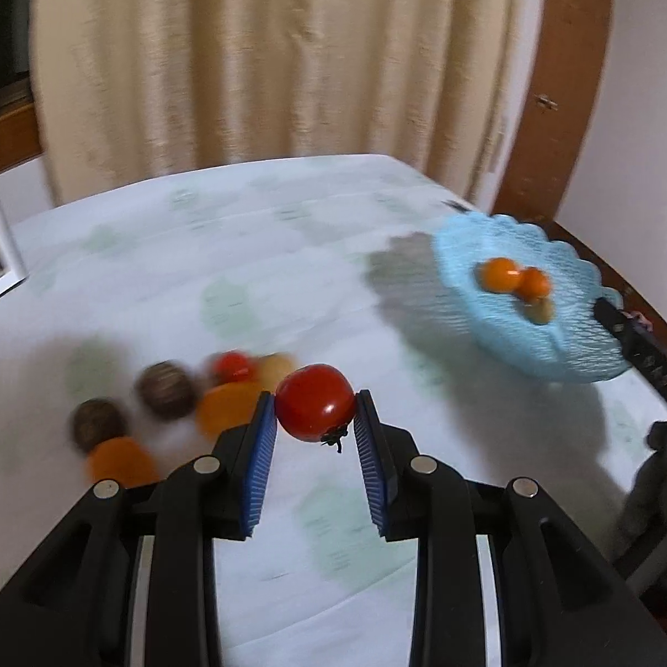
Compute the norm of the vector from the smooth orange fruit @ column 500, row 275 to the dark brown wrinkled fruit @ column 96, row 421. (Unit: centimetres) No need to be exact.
~34 cm
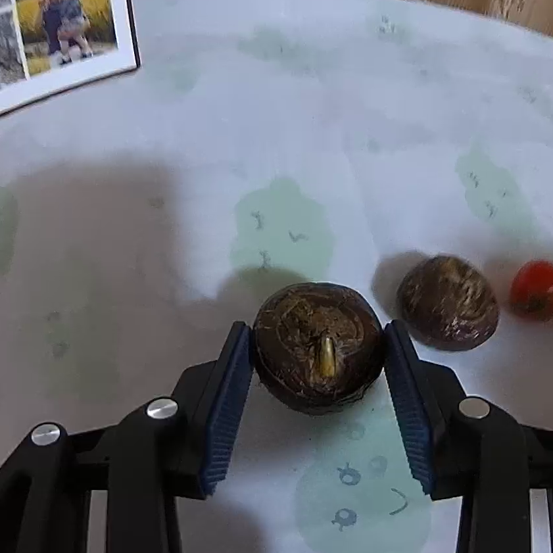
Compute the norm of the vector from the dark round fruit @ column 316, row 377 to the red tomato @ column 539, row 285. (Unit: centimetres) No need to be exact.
~10 cm
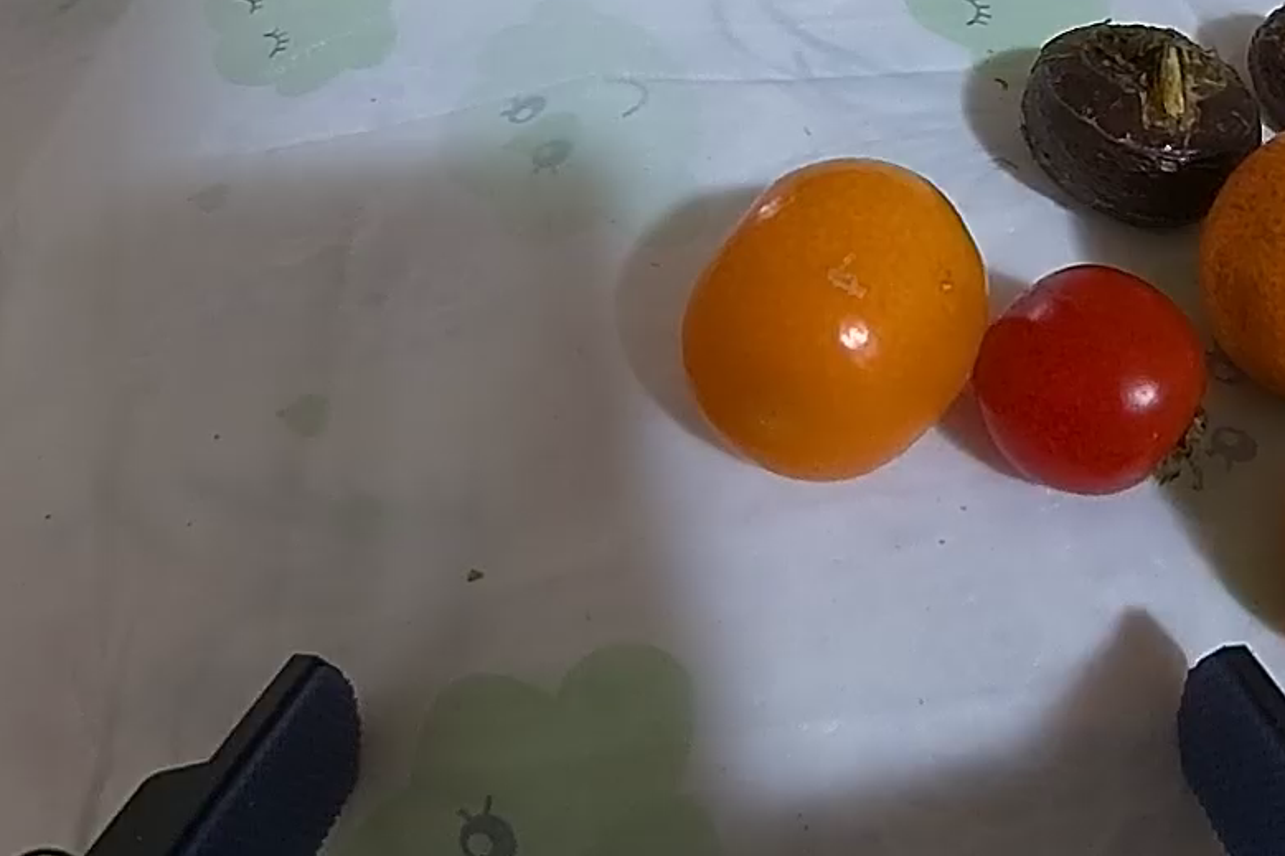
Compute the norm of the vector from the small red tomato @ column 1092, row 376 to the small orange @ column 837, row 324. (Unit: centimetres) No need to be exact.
~3 cm
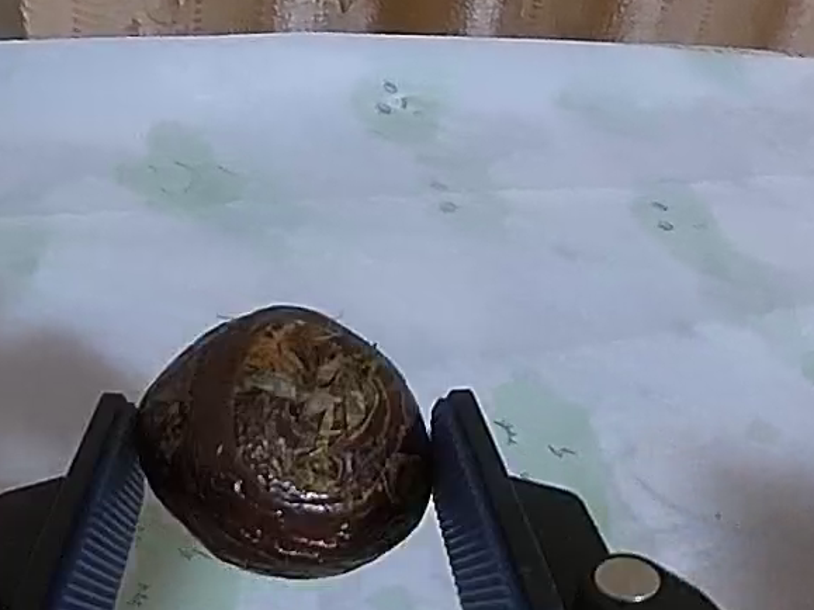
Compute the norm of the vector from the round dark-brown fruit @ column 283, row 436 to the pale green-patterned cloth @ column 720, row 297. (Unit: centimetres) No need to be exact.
~28 cm
